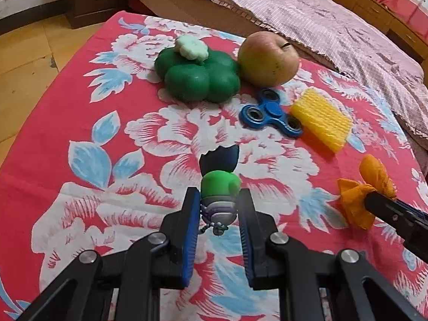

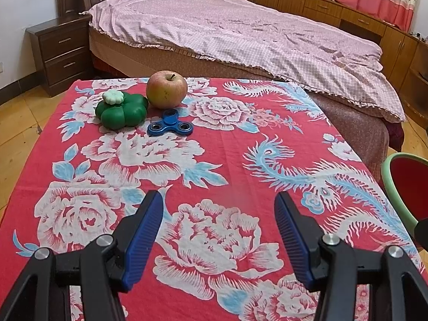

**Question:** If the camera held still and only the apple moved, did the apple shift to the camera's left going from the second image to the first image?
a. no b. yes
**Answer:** a. no

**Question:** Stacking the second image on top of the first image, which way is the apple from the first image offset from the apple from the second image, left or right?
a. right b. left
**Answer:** a. right

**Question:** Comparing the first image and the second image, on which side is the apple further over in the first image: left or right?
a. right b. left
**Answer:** a. right

